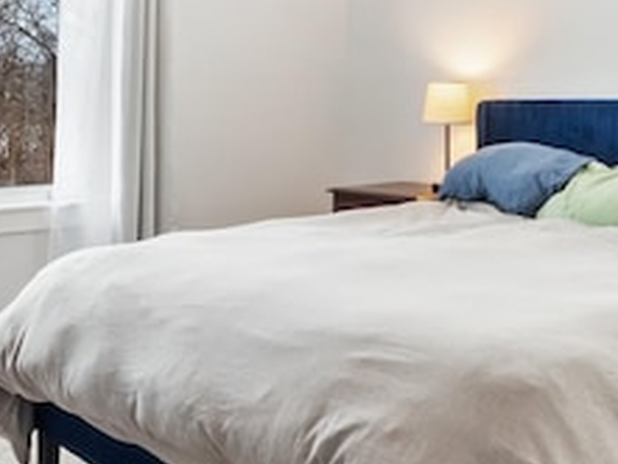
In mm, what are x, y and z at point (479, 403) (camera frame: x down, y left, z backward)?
(267, -271, -1387)

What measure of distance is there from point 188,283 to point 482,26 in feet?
8.38

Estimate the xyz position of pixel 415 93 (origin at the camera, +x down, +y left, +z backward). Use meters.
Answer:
(-0.73, -0.56, -4.57)

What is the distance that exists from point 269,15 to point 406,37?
2.38 ft

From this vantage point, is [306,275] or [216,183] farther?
[216,183]

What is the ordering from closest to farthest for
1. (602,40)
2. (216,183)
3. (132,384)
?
(132,384) < (602,40) < (216,183)

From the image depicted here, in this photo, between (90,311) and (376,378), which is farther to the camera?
(90,311)

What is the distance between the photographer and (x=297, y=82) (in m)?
4.77

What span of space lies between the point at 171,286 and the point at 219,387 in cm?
42

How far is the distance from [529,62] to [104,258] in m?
2.28

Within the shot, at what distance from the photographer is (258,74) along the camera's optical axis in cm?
461

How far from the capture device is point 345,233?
285 centimetres

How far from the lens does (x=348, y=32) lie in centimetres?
493

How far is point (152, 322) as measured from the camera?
2.06 metres

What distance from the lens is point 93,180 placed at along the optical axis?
403 centimetres

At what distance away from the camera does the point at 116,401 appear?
2.05 m

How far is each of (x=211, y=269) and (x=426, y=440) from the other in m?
0.95

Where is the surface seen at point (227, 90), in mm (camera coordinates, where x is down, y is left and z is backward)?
(-718, 392, -4505)

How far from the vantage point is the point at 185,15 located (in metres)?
4.32

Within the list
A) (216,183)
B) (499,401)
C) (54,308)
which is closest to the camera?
(499,401)

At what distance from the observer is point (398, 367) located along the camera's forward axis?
1523 millimetres

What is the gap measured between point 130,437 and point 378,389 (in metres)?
0.81
